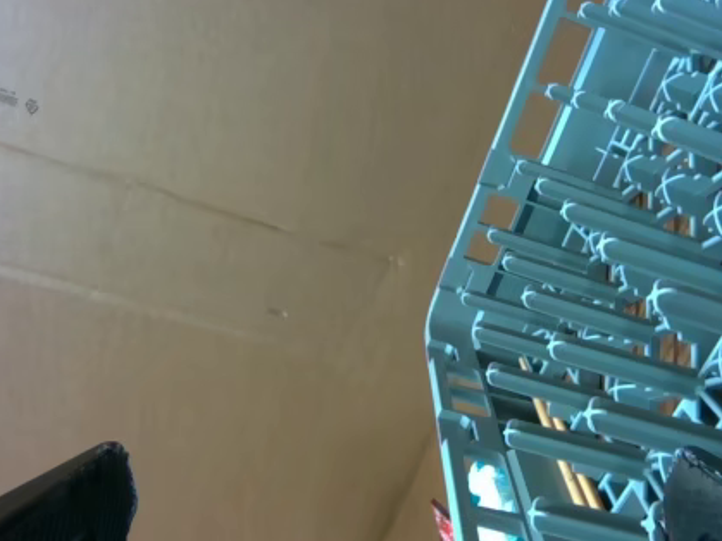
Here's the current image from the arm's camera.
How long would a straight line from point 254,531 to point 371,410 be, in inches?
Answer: 10.5
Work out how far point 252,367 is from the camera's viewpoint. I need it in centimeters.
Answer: 69.0
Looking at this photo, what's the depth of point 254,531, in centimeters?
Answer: 79.7
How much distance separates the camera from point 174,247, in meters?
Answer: 0.633
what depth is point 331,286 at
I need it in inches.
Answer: 25.2
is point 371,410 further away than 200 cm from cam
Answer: no
